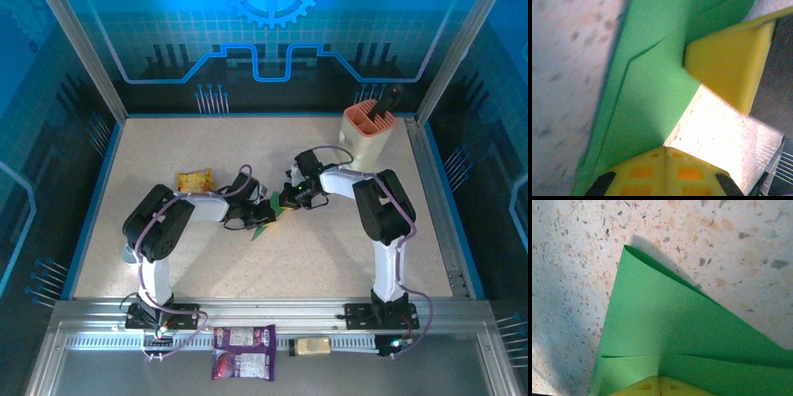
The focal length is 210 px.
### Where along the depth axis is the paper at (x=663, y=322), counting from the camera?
8.1 centimeters

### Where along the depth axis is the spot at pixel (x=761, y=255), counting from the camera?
5.5 centimeters

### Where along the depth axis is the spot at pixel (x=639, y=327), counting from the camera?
8.9 centimeters

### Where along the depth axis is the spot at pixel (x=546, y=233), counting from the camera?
11.6 centimeters

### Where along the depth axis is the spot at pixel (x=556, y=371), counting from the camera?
16.6 centimeters

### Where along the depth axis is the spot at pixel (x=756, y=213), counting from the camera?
5.4 centimeters

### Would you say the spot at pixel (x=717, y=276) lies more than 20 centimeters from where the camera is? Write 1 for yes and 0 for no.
0

